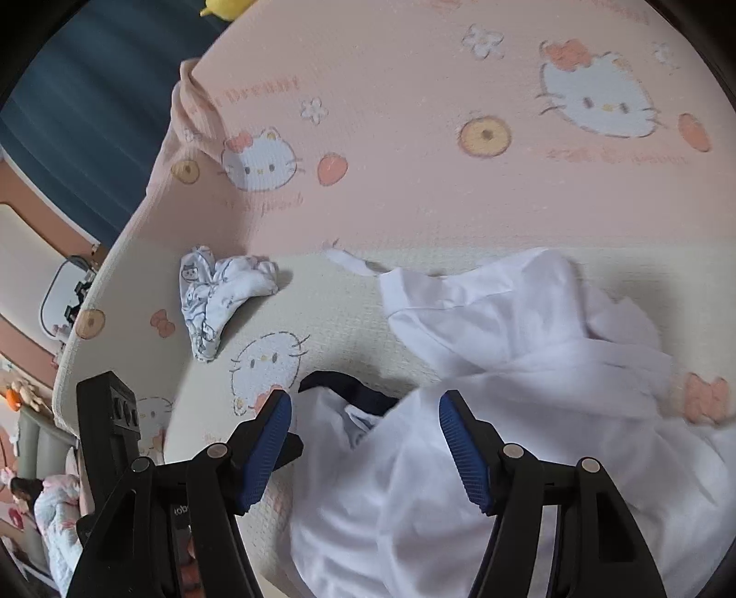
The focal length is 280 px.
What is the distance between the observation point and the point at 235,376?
328 mm

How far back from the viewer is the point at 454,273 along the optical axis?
239 mm

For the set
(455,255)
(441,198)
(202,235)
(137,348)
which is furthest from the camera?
(202,235)

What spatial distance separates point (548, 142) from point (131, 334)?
2.159 ft

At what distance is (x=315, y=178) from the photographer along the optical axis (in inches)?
18.33

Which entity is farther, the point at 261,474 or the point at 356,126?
the point at 356,126

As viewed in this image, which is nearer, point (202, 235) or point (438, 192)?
point (438, 192)

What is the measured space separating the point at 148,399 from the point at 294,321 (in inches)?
12.95

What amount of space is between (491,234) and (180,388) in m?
0.51

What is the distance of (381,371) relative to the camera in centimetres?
23.1

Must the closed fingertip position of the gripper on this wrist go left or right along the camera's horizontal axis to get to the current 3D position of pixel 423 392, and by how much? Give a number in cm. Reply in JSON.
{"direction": "right", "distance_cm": 3.1}

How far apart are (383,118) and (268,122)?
0.24 meters

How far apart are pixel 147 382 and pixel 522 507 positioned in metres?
0.53

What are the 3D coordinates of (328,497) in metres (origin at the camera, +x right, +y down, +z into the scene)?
(-0.027, 0.120, 0.165)

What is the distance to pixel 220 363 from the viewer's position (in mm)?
363

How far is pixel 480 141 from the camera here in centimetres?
27.8

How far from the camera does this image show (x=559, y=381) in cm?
11.9

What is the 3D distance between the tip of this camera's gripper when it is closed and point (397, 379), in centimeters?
9.4

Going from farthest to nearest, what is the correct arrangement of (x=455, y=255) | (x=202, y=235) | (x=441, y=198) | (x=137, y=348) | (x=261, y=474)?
(x=202, y=235), (x=137, y=348), (x=441, y=198), (x=455, y=255), (x=261, y=474)

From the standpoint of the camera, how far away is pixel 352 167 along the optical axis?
42.1 centimetres

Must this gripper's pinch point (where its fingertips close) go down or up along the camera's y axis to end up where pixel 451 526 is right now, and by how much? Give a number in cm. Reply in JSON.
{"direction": "down", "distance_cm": 6.8}

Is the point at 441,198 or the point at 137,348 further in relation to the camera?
the point at 137,348

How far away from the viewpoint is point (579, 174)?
21.2 cm

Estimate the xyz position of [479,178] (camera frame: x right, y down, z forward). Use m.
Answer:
(0.127, -0.162, 0.280)

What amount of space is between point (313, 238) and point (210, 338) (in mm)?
205

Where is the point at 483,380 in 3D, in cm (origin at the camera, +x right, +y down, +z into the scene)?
(6.4, 3.3, 14.8)

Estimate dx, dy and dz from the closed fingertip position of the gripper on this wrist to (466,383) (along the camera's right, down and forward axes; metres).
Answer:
(0.054, -0.001, 0.023)
